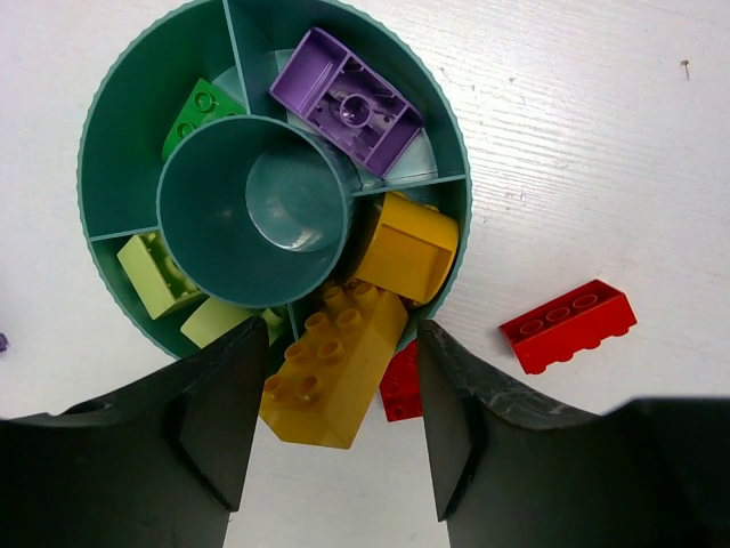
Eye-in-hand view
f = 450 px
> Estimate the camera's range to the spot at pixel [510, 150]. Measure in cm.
I'd estimate 24.6 cm.
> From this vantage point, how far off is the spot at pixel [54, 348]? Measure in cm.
I'd say 29.3 cm.
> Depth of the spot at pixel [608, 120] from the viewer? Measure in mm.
About 239 mm.
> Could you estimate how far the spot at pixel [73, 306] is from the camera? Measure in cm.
Estimated at 28.5 cm.
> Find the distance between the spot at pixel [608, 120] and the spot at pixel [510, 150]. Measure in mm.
My estimate is 54 mm.
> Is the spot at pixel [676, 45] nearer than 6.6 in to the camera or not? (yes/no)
no
